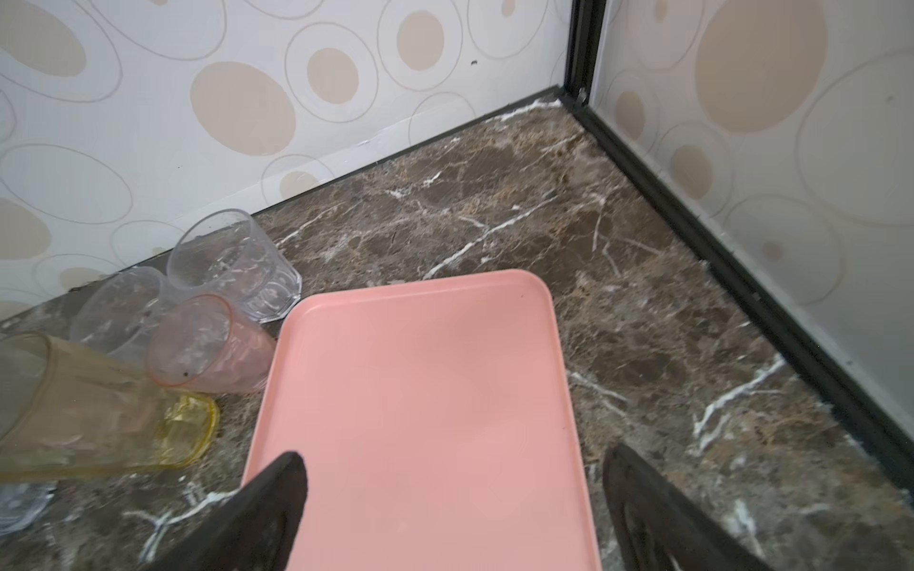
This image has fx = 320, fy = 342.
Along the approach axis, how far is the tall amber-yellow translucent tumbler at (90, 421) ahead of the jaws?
Approx. 10.6 centimeters
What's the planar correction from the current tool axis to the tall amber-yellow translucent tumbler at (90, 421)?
Left: 26.3 centimeters / down: 10.0 centimeters
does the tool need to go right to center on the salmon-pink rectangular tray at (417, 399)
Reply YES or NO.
NO
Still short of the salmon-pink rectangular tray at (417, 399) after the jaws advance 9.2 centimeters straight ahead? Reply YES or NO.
YES
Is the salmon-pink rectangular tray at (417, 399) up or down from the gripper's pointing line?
Down
